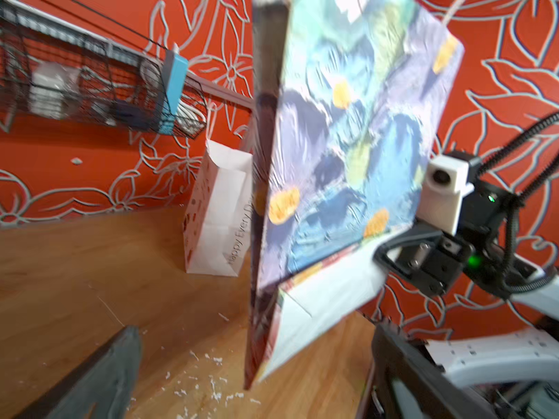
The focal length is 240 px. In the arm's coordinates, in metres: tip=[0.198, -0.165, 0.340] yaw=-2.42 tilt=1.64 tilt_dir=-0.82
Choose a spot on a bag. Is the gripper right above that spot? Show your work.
Bag: pixel (350, 144)
Going straight down, the gripper lands: below the image
Gap right in the image: about 0.040 m
Gap up in the image: about 0.088 m
Image right, in the arm's axes = (cos(yaw), sin(yaw)) = (cos(-2.42), sin(-2.42)) = (-0.751, -0.661)
Image up, in the arm's axes = (-sin(yaw), cos(yaw)) = (0.661, -0.751)
Move = gap right * image right + gap up * image up = 0.040 * (-0.751, -0.661) + 0.088 * (0.661, -0.751) = (0.028, -0.093) m
Goal = tip + move = (0.198, -0.165) + (0.028, -0.093) = (0.226, -0.258) m
Length of the move = sqrt(0.028^2 + (-0.093)^2) = 0.097 m
Lined up (within 0.02 m)? 0.097 >= 0.02, so no
